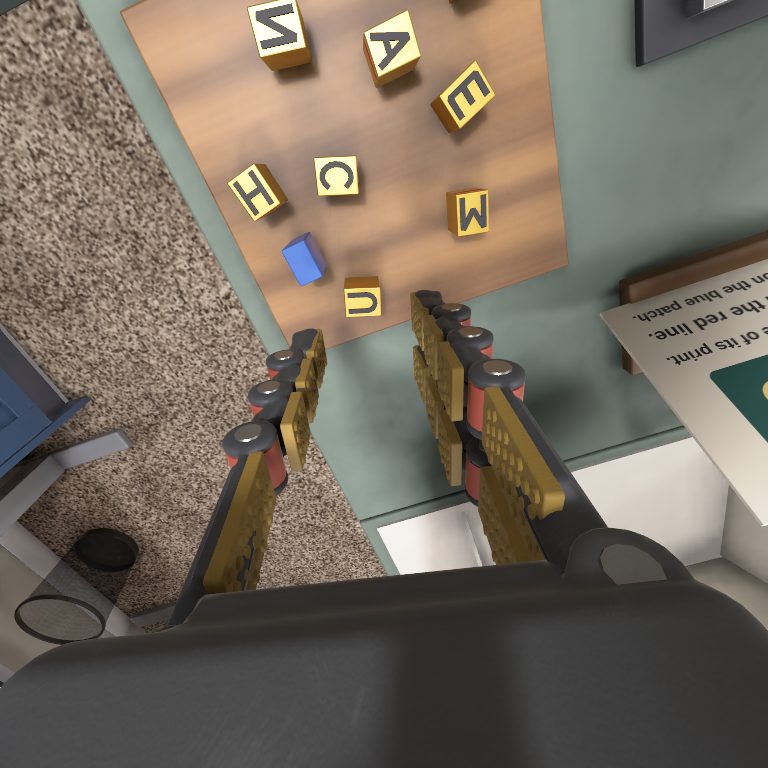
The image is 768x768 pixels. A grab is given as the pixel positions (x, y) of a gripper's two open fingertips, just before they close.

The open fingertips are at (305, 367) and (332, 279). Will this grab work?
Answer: No

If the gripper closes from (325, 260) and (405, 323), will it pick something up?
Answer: No

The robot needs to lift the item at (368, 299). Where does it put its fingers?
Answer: [[329, 293], [394, 290]]

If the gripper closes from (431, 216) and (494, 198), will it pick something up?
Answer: Yes

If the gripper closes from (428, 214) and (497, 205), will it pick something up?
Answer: Yes

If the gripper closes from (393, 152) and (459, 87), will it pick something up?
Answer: No

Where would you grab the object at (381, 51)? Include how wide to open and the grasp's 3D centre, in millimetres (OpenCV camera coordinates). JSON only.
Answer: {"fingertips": [[348, 76], [431, 35]], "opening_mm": 45, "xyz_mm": [3, -166, 198]}

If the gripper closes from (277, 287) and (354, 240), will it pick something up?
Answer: Yes

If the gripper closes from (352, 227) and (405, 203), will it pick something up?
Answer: No

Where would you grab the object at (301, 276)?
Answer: [[281, 265], [335, 239]]

